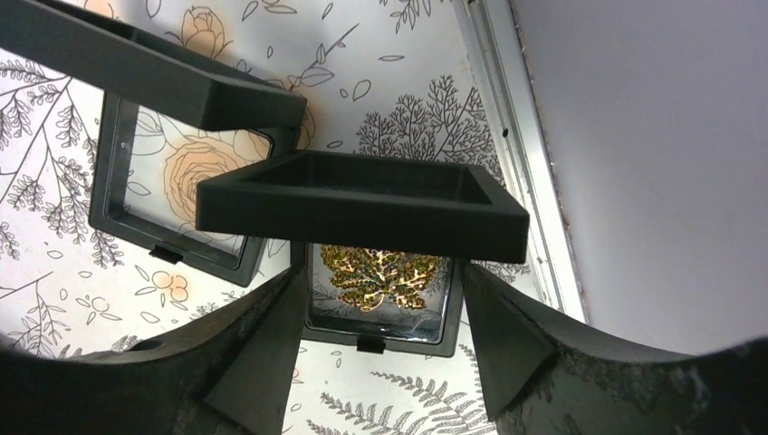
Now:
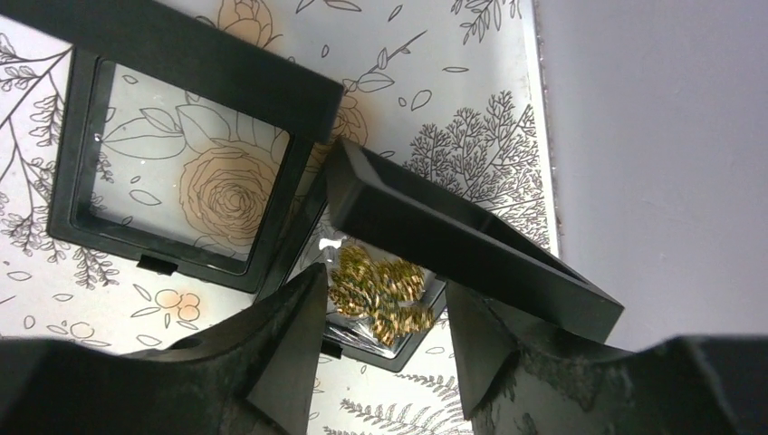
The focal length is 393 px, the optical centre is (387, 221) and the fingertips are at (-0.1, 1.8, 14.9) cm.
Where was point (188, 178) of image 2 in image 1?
[170, 171]
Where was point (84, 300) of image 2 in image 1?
[100, 277]
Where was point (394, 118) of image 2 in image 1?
[338, 109]
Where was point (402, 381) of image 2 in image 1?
[379, 380]
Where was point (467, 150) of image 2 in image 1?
[414, 138]
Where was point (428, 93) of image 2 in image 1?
[368, 83]
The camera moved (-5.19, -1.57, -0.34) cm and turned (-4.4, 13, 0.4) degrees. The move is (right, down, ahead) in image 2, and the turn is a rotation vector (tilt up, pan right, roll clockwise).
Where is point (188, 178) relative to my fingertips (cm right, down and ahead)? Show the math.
Match in image 1: (170, 171)
Lens distortion: small
Corrected for the turn = (170, 171) rotated by (4.4, -13, -0.4) degrees = (29, 130)
Shift in x = 29 - 188 = -159 px
Pixels from centre = 29 - 387 = -358 px
Depth = (focal length · move right - pixels from centre · move ahead) / shift = (393 · (-5.19) - (-358) · (-0.34)) / (-159) = (-2039.67 - 121.72) / (-159) = -2161.39 / (-159) = 13.6 cm
Right of the camera = (x - centre x) · depth / focal length = (188 - 387) · 13.6 / 393 = -6.9 cm
Down from the camera = (y - centre y) · depth / focal length = (178 - 221) · 13.6 / 393 = -1.5 cm
Offset = (right, down, depth) - fingertips = (-6.9, -1.5, 13.6) - (-0.1, 1.8, 14.9) = (-6.8, -3.3, -1.3) cm
Between the fingers? no
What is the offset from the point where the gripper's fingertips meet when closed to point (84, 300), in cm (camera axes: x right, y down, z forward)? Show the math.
Match in image 1: (100, 277)
Lens distortion: small
Corrected for the turn = (100, 277) rotated by (4.4, -13, -0.4) degrees = (-63, 259)
Shift in x = -63 - 84 = -147 px
Pixels from centre = -63 - 387 = -450 px
Depth = (focal length · move right - pixels from centre · move ahead) / shift = (393 · (-5.19) - (-450) · (-0.34)) / (-147) = (-2039.67 - 153) / (-147) = -2192.67 / (-147) = 14.9 cm
Right of the camera ≈ -11.7 cm
Down from the camera ≈ 3.0 cm
Offset = (right, down, depth) - fingertips = (-11.7, 3.0, 14.9) - (-0.1, 1.8, 14.9) = (-11.6, 1.2, 0.0) cm
Between the fingers? no
